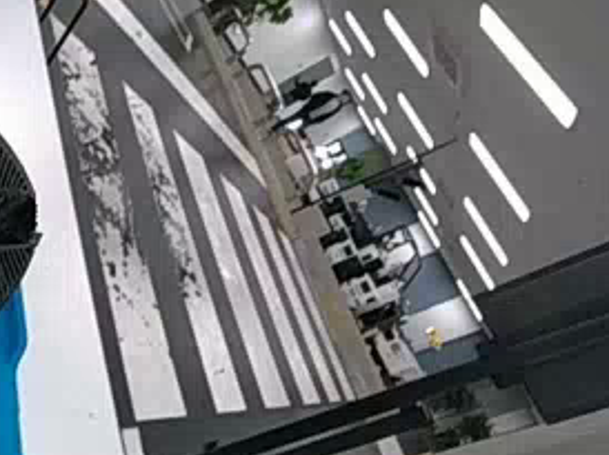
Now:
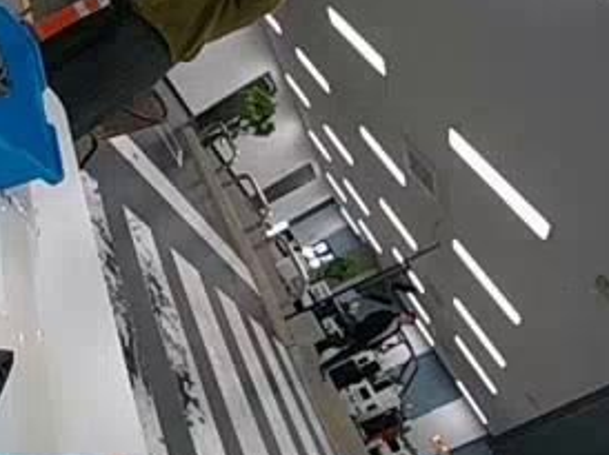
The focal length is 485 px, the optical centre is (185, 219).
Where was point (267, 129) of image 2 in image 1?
[284, 16]
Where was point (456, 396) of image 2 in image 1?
[455, 294]
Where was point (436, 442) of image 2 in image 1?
[430, 333]
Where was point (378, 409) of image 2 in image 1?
[377, 302]
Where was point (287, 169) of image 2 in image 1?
[305, 64]
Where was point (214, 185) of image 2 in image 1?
[225, 75]
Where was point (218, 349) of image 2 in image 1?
[219, 232]
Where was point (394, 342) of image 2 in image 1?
[400, 241]
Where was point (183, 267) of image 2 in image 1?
[186, 151]
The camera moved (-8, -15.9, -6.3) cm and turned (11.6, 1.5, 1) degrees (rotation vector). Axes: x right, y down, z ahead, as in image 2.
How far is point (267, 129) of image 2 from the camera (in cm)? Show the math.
Match in image 1: (284, 16)
Lens distortion: small
Corrected for the turn = (284, 16) rotated by (-11.6, -1.5, -1) degrees = (263, 123)
Shift in y = 123 − 129 = -6 px, too small to triangulate
Estimated depth ≈ 741.0 cm
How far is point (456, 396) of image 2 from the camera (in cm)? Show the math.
Match in image 1: (455, 294)
Lens distortion: small
Corrected for the turn = (455, 294) rotated by (-11.6, -1.5, -1) degrees = (454, 392)
Shift in y = 392 − 396 = -4 px, too small to triangulate
Estimated depth ≈ 904.0 cm
